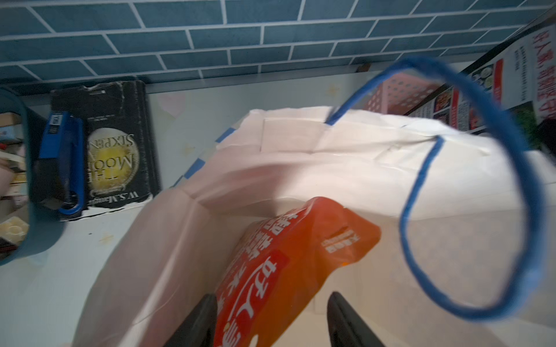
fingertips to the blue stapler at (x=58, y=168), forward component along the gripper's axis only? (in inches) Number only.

7.8

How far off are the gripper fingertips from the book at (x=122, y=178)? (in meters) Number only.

0.348

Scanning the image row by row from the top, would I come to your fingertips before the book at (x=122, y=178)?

no

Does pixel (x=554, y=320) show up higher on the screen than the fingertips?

no

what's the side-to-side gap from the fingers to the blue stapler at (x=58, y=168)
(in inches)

12.0 to the left

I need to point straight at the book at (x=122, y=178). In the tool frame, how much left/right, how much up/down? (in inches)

9.9 to the left, 1.9 down

